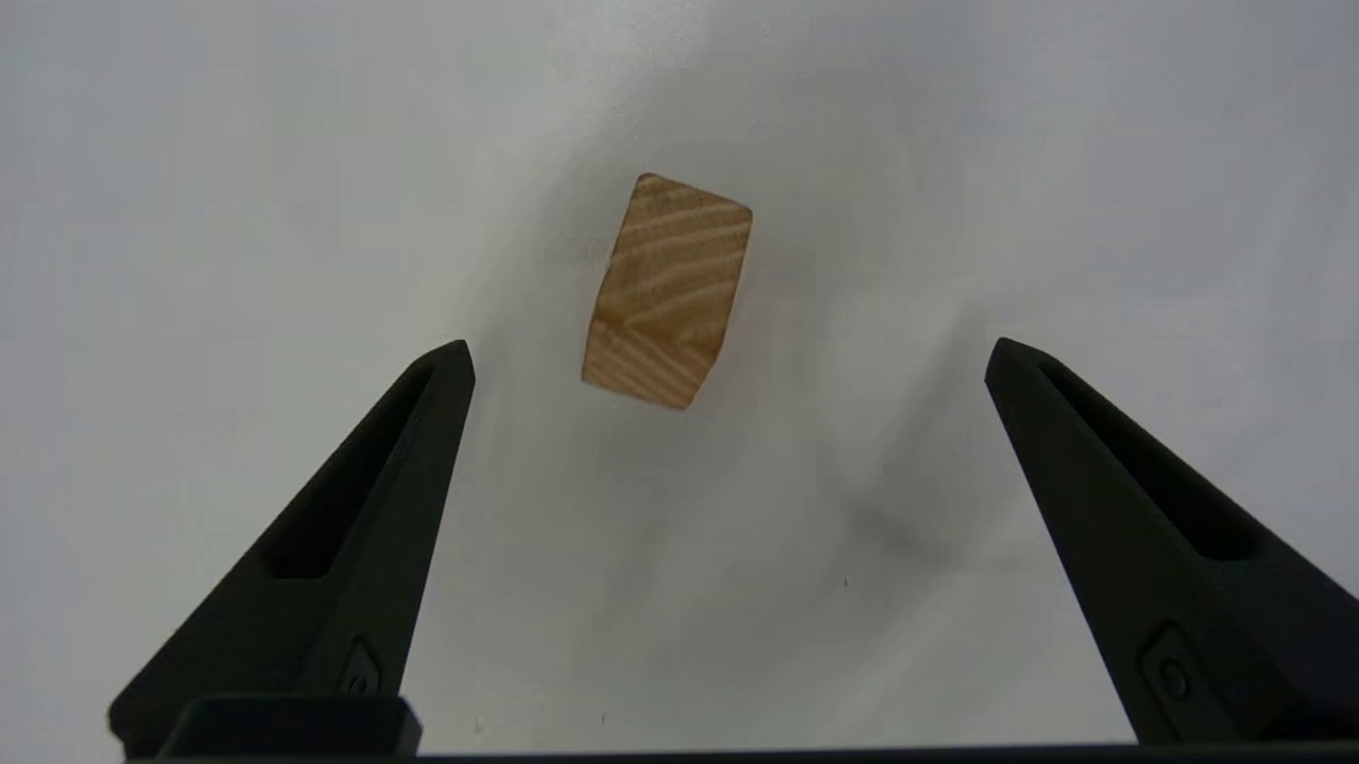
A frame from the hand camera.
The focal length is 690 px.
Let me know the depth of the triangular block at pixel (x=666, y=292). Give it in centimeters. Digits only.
13.2

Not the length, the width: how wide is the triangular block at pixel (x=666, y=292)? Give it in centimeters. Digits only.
2.5

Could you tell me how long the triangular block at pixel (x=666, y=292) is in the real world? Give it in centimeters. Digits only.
4.8

